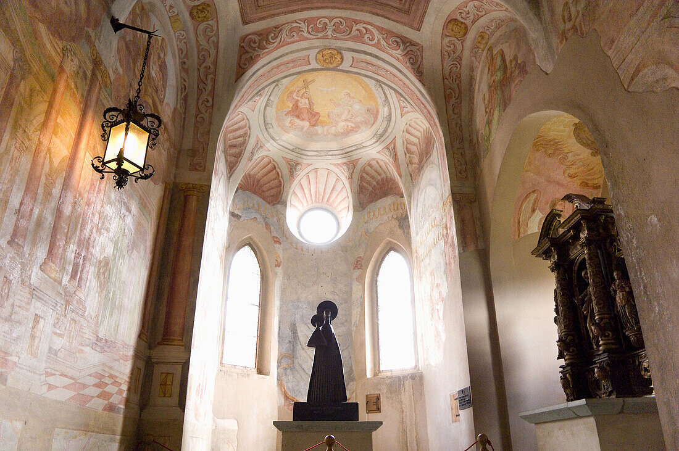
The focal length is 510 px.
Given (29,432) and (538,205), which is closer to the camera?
(29,432)

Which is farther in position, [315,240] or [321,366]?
[315,240]

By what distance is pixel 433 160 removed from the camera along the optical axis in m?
11.4

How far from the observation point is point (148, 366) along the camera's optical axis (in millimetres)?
7453

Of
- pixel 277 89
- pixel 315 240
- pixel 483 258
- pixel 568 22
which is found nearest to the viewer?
pixel 568 22

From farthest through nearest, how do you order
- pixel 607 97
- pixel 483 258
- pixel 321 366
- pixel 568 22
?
1. pixel 483 258
2. pixel 321 366
3. pixel 568 22
4. pixel 607 97

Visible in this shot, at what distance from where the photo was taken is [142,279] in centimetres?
734

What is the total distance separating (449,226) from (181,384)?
5.45 meters

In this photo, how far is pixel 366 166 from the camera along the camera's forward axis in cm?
1414

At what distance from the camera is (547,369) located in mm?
7621

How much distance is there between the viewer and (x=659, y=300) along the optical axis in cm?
408

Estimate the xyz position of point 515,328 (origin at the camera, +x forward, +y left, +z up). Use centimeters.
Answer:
(814, -281, -165)

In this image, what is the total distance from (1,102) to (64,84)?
1090 mm

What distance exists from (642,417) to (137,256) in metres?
6.25

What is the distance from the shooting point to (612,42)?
4.85m

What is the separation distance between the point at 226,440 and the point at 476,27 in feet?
31.7

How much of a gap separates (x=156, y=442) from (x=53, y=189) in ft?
13.5

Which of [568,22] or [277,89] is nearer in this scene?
[568,22]

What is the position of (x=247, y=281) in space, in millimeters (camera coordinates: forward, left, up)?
(13195, 2394, -1457)

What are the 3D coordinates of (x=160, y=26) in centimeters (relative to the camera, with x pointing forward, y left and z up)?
(816, 287, 320)

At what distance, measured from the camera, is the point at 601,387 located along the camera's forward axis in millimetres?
5570

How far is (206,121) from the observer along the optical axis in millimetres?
9516

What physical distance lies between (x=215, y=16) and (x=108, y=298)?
5639 mm
